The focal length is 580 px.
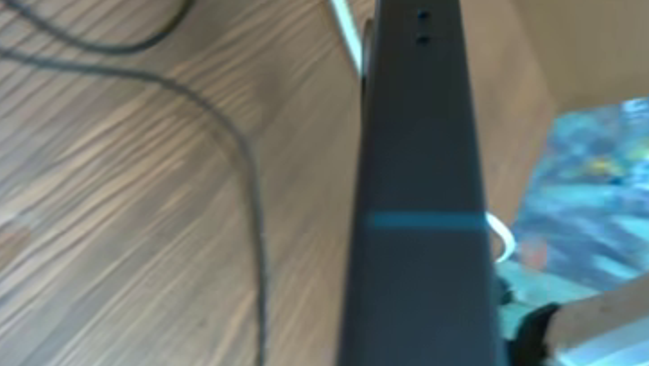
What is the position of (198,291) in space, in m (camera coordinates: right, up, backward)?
(-0.089, -0.078, -0.422)

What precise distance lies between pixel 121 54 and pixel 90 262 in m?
0.14

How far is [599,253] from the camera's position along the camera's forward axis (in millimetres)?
1121

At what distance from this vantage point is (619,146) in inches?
37.57

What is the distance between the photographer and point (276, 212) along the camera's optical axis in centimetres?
48.5

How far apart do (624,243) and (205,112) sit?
0.93 meters

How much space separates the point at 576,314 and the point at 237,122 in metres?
0.31

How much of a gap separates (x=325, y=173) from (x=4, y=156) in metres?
0.26

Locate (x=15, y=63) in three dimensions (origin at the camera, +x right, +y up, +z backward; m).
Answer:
(-0.179, 0.069, -0.359)

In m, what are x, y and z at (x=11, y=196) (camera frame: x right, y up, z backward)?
(-0.177, -0.008, -0.347)

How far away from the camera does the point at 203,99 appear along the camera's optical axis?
1.474ft

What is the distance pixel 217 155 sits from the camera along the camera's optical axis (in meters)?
0.45

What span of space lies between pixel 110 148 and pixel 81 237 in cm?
6.1

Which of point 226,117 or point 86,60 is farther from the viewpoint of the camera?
point 226,117

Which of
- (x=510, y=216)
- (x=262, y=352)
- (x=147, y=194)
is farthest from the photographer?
(x=510, y=216)

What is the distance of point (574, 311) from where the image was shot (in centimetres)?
44.2

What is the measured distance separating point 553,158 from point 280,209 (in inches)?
28.08

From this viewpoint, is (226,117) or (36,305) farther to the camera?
(226,117)

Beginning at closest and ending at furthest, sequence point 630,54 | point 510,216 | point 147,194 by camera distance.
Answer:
1. point 147,194
2. point 510,216
3. point 630,54

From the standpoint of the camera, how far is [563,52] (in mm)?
891

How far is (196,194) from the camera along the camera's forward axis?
1.421ft

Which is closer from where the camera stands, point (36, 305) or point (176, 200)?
point (36, 305)

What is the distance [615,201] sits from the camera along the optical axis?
1.03m
